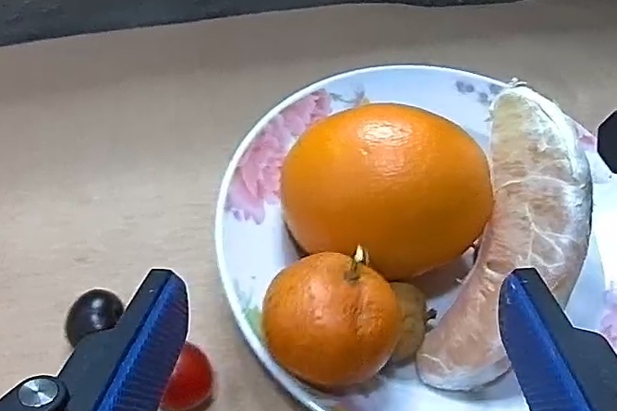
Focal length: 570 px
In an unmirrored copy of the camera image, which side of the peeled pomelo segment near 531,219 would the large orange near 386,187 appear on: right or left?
left
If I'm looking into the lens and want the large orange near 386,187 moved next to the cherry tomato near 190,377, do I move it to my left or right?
right
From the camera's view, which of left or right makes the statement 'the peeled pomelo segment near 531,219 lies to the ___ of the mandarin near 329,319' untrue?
left
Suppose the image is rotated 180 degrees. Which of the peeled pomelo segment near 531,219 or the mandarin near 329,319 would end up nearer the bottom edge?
the peeled pomelo segment
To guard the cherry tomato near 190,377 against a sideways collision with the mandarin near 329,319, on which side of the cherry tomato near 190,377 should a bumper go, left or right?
right
